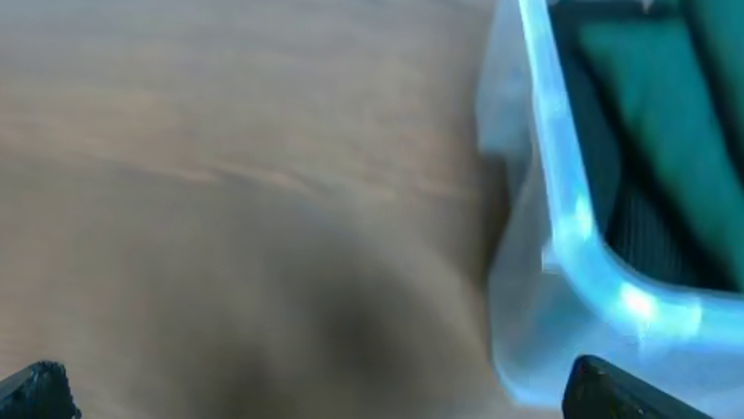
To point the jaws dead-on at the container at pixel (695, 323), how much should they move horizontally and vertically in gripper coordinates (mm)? right by 110 millimetres, then down by 22 millimetres
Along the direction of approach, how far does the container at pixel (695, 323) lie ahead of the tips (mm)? 45 millimetres
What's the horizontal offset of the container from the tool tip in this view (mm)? right by 110 millimetres
